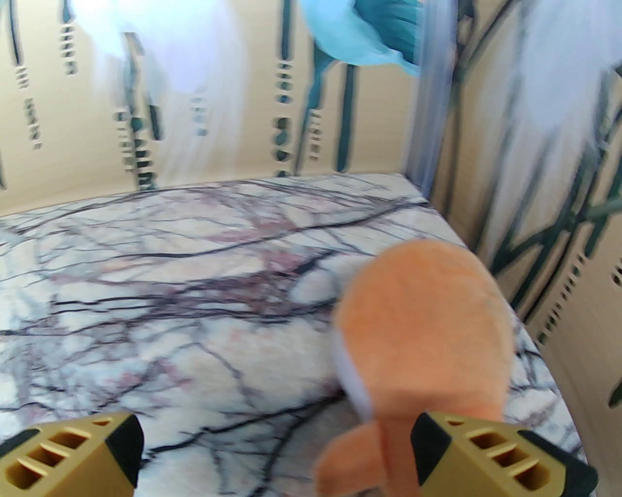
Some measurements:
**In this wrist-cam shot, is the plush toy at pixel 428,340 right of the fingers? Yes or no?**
yes

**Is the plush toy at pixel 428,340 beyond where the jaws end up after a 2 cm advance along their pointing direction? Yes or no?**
yes

